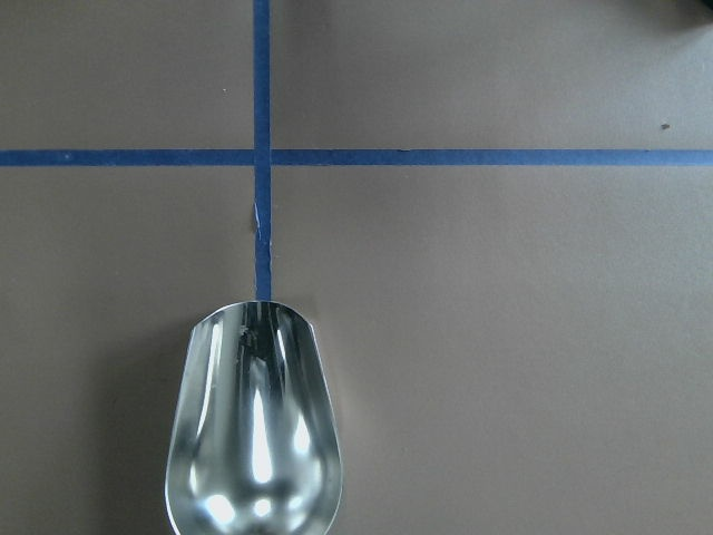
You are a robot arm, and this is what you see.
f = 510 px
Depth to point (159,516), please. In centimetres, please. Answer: It's 32.2 centimetres away.
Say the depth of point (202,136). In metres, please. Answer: I'd say 0.318 metres.
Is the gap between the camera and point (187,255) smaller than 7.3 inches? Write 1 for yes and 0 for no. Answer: 0
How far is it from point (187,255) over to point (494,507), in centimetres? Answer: About 25.3 centimetres, straight-line.
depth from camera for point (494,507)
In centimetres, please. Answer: Looks like 33.3 centimetres.
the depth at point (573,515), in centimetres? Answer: About 33.6 centimetres.
